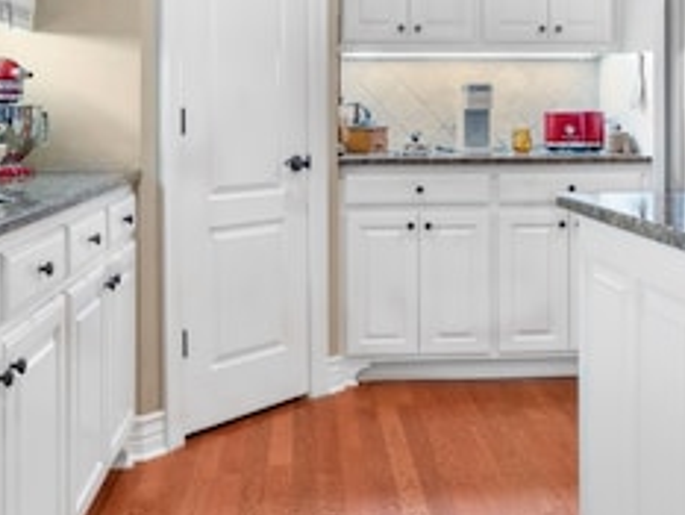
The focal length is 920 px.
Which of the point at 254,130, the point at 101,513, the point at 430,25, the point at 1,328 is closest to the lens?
the point at 1,328

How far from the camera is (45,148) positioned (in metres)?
2.98

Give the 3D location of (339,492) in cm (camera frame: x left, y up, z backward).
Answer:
(1, -67, -282)

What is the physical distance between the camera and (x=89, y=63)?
2.95 meters

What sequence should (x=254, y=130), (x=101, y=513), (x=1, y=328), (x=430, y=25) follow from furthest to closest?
(x=430, y=25), (x=254, y=130), (x=101, y=513), (x=1, y=328)

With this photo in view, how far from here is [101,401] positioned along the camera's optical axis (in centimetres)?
254

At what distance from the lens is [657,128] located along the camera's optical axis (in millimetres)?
3769

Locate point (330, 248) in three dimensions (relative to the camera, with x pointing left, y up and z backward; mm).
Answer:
(45, 48, -3769)

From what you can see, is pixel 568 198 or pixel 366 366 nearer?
pixel 568 198

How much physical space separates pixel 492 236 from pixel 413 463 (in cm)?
116

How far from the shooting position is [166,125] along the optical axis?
3014 mm

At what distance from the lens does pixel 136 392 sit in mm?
3078

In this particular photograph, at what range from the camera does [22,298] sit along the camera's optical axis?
183 centimetres

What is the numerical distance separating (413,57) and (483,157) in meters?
0.78

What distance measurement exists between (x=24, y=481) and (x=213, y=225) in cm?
145

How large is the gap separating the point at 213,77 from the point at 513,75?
181 centimetres

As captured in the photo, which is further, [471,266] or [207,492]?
[471,266]

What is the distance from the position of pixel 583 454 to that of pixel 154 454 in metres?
1.56

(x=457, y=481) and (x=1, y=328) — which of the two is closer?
(x=1, y=328)

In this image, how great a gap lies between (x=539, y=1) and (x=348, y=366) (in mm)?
1801

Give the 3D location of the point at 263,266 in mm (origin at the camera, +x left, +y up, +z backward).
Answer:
(289, -20, -3422)

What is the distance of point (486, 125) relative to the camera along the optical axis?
13.8ft

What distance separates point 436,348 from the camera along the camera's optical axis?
3.90m
